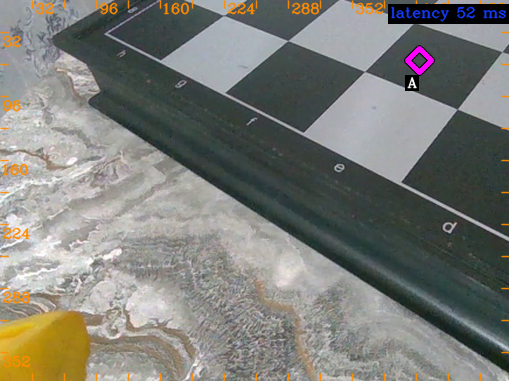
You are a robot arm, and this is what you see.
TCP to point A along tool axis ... 116 mm
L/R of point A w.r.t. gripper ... right
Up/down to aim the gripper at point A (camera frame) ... up
